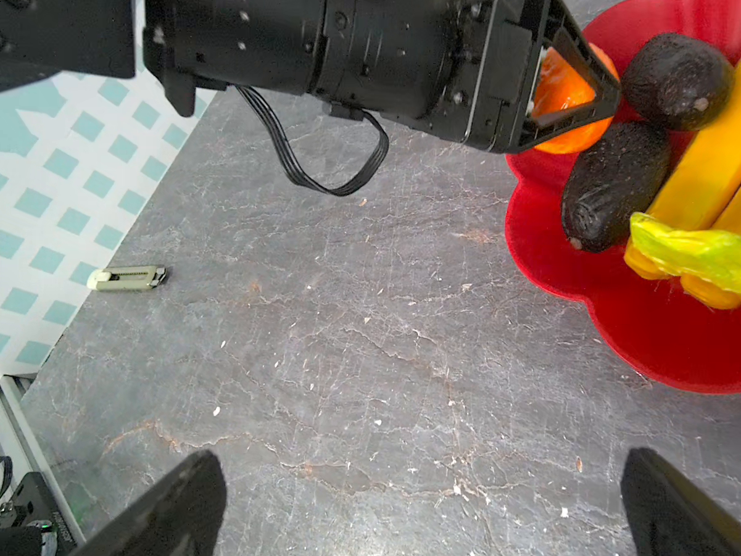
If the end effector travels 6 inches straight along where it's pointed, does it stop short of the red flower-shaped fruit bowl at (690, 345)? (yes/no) No
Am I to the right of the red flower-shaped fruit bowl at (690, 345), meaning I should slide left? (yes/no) No
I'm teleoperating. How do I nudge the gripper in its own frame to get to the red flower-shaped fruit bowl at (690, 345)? 5.2 inches right, 1.8 inches down and 3.8 inches forward
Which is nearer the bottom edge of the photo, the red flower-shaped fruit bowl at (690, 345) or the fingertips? The fingertips
